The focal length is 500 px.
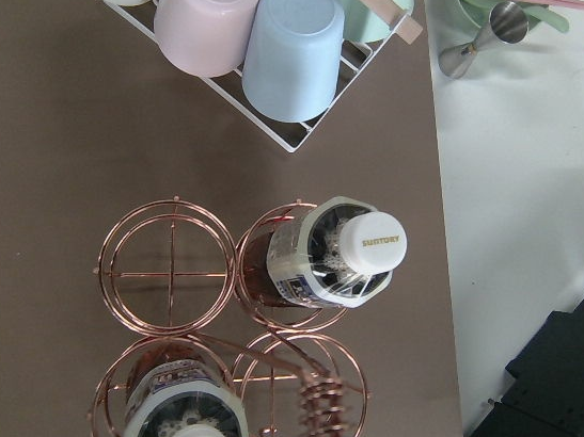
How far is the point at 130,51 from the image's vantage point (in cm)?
45.1

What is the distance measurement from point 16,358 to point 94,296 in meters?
0.078

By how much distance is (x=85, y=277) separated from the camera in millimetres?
428

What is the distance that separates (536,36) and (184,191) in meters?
0.518

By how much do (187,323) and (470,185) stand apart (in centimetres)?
38.6

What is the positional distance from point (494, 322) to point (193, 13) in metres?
0.502

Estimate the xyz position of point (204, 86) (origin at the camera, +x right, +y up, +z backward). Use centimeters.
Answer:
(-8.2, 12.3, -46.1)

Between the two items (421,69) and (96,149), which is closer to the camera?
(96,149)

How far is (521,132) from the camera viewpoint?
0.640 metres

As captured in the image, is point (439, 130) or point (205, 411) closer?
point (205, 411)

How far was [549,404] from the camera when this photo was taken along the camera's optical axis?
511 mm

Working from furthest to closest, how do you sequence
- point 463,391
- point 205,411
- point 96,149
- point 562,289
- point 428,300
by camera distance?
1. point 562,289
2. point 463,391
3. point 428,300
4. point 96,149
5. point 205,411

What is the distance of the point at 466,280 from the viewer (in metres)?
0.608

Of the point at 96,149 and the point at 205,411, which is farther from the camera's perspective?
the point at 96,149

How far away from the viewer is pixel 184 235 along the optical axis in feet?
1.469

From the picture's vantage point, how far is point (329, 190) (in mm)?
479

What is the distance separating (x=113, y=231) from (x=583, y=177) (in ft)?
1.929

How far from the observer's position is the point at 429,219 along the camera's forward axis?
49.7 centimetres

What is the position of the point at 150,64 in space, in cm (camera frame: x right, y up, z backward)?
(-13.0, 14.1, -45.3)

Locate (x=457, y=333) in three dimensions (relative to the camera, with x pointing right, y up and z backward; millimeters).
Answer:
(199, -138, -601)

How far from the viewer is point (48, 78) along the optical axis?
0.435 meters

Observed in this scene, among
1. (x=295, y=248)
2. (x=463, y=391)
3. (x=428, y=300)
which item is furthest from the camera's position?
(x=463, y=391)

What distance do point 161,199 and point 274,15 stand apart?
20.4 centimetres
